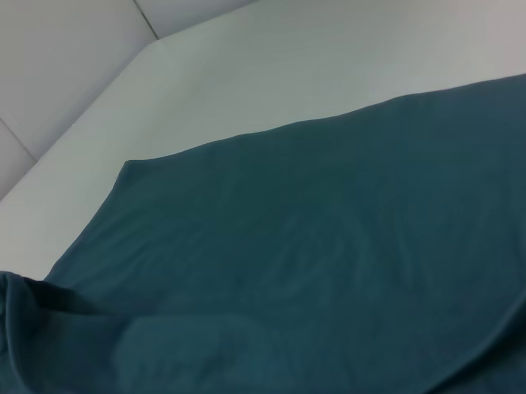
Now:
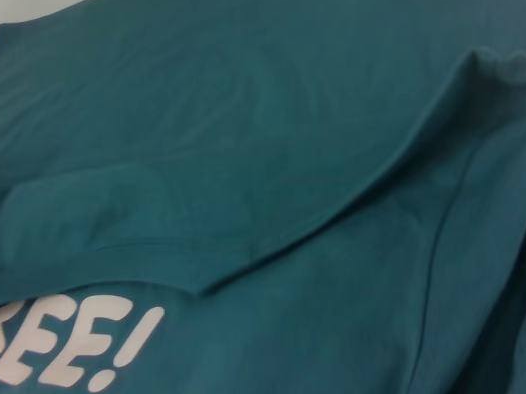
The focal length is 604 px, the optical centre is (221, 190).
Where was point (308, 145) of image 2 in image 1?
[403, 314]
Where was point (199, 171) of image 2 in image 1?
[300, 326]
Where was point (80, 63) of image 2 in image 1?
[196, 205]
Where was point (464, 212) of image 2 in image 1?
out of view
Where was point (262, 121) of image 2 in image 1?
[360, 283]
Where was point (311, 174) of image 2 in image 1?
[405, 344]
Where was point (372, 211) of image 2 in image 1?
[463, 390]
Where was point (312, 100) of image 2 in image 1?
[407, 268]
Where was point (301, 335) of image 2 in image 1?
out of view
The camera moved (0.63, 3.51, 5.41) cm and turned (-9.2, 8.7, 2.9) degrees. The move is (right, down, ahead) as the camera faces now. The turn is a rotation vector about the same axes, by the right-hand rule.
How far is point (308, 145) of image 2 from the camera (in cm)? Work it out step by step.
Same point in image 1: (403, 314)
Lens distortion: small
Corrected for the turn = (403, 314) rotated by (9.2, -8.7, -2.9) degrees = (307, 206)
Shift in y = 206 - 145 = 61 px
Pixels from centre = 206 - 190 = 16 px
Depth = (focal length * move down - pixels from centre * move ahead) / shift = (604 * 3.51 - 16 * 5.41) / 61 = (2120.04 - 86.56) / 61 = 2033.48 / 61 = 33.3 cm
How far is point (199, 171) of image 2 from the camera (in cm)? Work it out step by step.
Same point in image 1: (300, 326)
Lens distortion: small
Corrected for the turn = (300, 326) rotated by (9.2, -8.7, -2.9) degrees = (211, 224)
Shift in y = 224 - 171 = 53 px
Pixels from centre = 224 - 190 = 34 px
Depth = (focal length * move down - pixels from centre * move ahead) / shift = (604 * 3.51 - 34 * 5.41) / 53 = (2120.04 - 183.94) / 53 = 1936.1 / 53 = 36.5 cm
